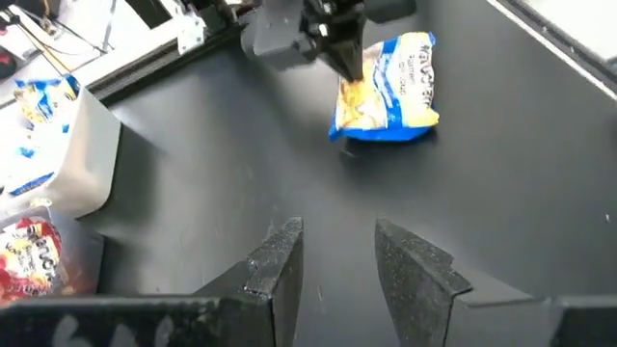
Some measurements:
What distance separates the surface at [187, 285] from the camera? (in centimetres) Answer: Approximately 33.6 cm.
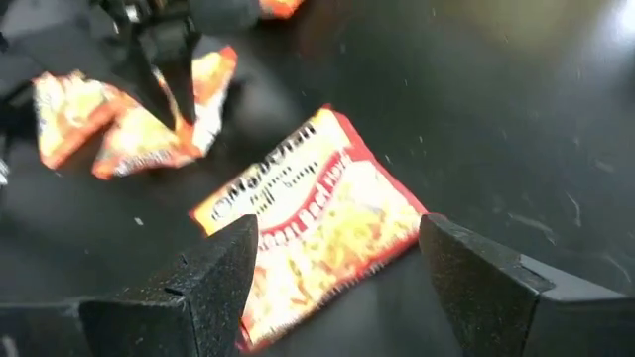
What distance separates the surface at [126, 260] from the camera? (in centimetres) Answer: Approximately 28.1 cm.
